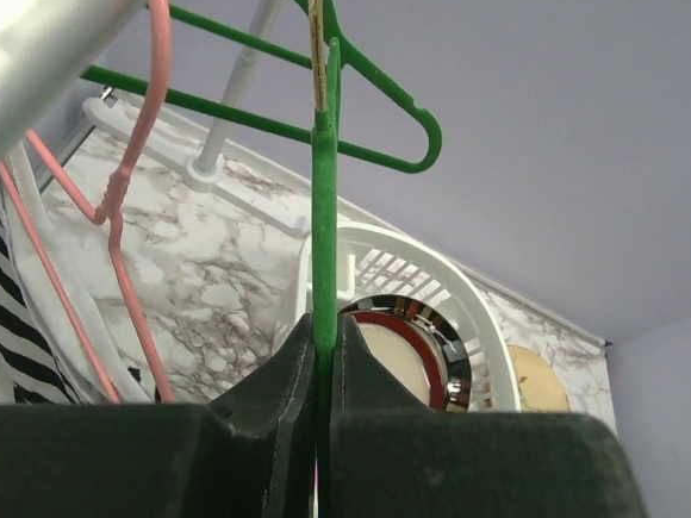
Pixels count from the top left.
Is the point at [82, 306] nearer to the camera than the point at [649, 422], or the other way round?
Answer:
point at [82, 306]
Calculate the distance from the point at [504, 279] to the point at [82, 306]. (in m) Just the number.
Answer:
0.861
what depth is the point at [547, 399] at
(in m) Just the number.
Answer:
0.867
Estimate depth: the point at [504, 279]. (in m) Just the number.
Answer:
0.977
Can you tell me which is farther away, the point at [191, 341] or the point at [204, 423]?
Answer:
point at [191, 341]
How far from the camera would you say the point at [680, 38] is? (in m) Just the number.
Answer:
0.560
